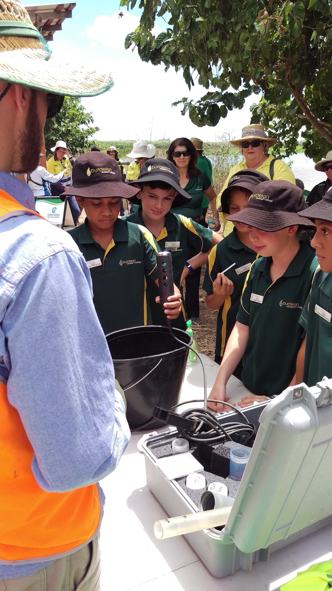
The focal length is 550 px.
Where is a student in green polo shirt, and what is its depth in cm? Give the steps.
Position in the image: (269, 295)
Endpoints: (249, 405), (286, 182)
Span in the image = √((286 − 249)² + (405 − 182)²) = 226 px
Real span ≈ 82.2 cm
Depth = focal length × real span / span in the image = 550 × 82.2 / 226 = 200.0 cm
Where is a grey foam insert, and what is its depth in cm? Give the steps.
Position in the image: (206, 459)
Endpoints: (148, 441), (238, 481)
Span in the image = √((238 − 148)² + (481 − 441)²) = 98 px
Real span ≈ 25.0 cm
Depth = focal length × real span / span in the image = 550 × 25.0 / 98 = 140.3 cm
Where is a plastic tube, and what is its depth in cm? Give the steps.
Position in the image: (191, 522)
Endpoints: (154, 531), (230, 512)
Span in the image = √((230 − 154)² + (531 − 512)²) = 78 px
Real span ≈ 16.3 cm
Depth = focal length × real span / span in the image = 550 × 16.3 / 78 = 114.9 cm
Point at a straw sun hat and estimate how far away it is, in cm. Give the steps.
Position in the image: (253, 135)
Endpoints: (230, 140), (275, 137)
Span in the image = √((275 − 230)² + (140 − 137)²) = 45 px
Real span ≈ 30.1 cm
Depth = focal length × real span / span in the image = 550 × 30.1 / 45 = 367.9 cm
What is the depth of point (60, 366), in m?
0.88
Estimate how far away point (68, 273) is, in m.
0.89
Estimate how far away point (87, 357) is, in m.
0.91
